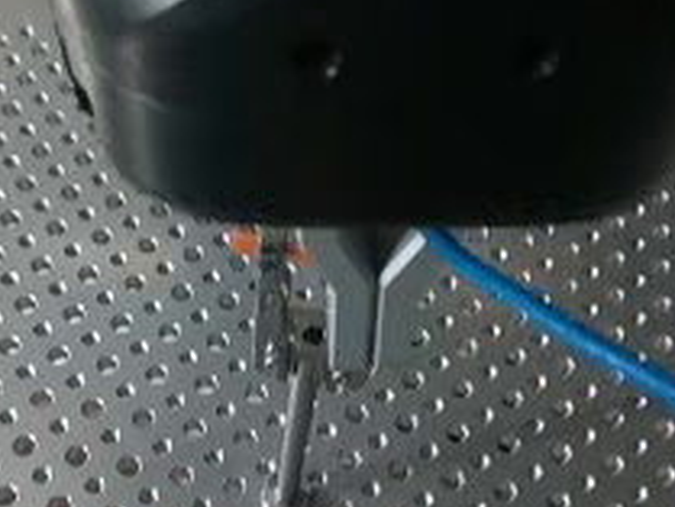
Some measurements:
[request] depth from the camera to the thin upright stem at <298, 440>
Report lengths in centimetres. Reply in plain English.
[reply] Roughly 31.1cm from the viewpoint.
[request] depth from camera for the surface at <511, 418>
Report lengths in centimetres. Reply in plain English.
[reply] Maybe 38.7cm.
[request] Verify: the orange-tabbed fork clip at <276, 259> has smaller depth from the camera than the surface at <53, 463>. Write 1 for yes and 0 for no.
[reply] 1
